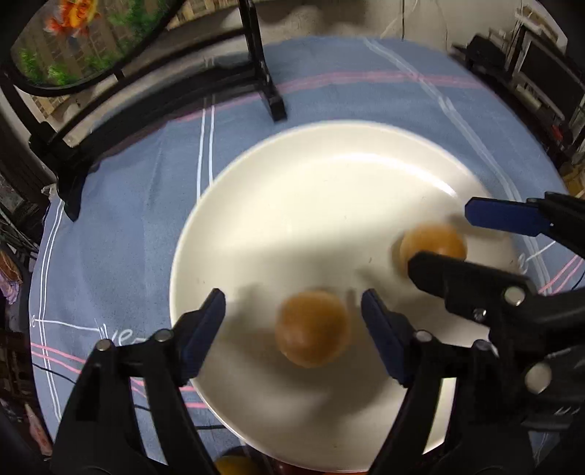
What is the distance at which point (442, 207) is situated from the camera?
0.156 metres

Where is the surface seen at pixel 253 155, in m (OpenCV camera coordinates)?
(-0.030, -0.059, 0.164)

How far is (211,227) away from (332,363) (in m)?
0.122

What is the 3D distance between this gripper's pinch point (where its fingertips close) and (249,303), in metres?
0.033

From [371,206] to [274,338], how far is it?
0.388 ft

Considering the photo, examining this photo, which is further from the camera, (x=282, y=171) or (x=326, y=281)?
(x=282, y=171)

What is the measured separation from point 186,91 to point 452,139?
0.324 meters

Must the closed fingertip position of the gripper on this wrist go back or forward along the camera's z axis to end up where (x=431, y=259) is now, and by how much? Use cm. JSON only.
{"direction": "back", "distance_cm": 5.2}

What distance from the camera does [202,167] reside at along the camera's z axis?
21.2 centimetres

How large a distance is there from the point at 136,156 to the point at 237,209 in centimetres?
20.4

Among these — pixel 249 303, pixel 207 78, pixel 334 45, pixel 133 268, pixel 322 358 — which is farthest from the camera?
pixel 334 45

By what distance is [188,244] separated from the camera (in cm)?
13.8

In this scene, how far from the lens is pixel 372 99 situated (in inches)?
8.80

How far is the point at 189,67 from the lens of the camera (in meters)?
0.329

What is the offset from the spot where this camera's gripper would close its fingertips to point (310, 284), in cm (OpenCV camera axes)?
(1.3, 0.0, 1.6)

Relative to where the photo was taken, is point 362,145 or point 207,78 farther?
point 207,78

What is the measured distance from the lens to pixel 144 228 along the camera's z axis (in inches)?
7.20

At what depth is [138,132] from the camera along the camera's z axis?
0.258 m

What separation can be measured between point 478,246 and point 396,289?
84mm

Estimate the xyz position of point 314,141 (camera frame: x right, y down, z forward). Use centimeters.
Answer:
(1.8, -7.4, 17.3)

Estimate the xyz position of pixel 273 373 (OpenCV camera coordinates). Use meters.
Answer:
(-0.012, 0.089, 0.121)

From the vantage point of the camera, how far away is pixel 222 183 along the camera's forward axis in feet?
0.512

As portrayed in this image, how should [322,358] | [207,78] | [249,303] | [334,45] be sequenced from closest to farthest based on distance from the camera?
1. [322,358]
2. [249,303]
3. [207,78]
4. [334,45]

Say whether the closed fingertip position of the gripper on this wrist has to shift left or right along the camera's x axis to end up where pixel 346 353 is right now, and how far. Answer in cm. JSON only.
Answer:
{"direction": "right", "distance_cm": 3.5}

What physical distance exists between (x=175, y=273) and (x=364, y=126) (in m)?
0.183

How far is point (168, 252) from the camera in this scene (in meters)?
0.171

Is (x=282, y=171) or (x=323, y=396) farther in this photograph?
(x=282, y=171)
